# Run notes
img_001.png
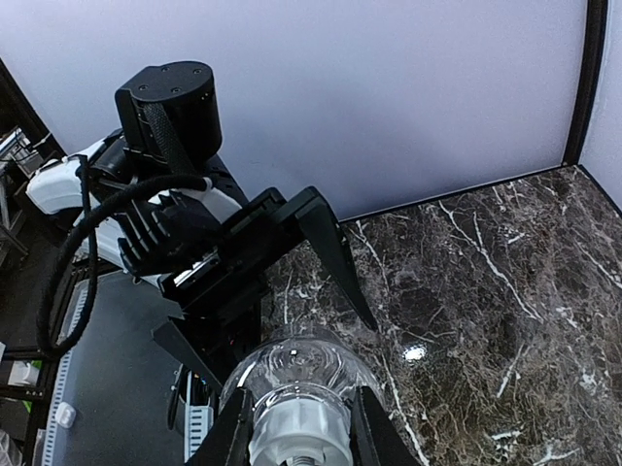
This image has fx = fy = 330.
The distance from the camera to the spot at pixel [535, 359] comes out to 0.357m.
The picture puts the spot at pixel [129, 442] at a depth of 0.428m.
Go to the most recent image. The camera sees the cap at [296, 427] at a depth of 0.083m.
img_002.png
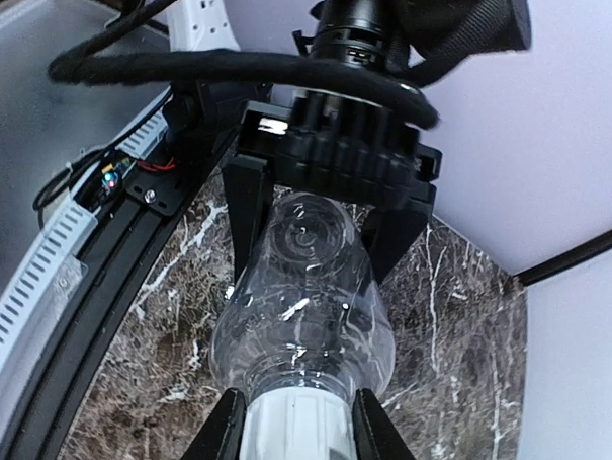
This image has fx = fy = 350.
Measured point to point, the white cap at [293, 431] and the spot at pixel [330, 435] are 0.009m apart.
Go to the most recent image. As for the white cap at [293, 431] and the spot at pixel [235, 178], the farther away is the spot at pixel [235, 178].
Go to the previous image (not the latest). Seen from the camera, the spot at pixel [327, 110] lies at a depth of 0.498m.
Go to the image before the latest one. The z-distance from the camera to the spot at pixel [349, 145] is 0.547m.
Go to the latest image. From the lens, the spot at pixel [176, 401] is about 0.303m away.
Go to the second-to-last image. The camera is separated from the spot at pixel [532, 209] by 0.510m.
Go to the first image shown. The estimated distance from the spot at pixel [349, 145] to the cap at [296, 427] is 0.513m.
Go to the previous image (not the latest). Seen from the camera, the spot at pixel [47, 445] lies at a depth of 0.439m.
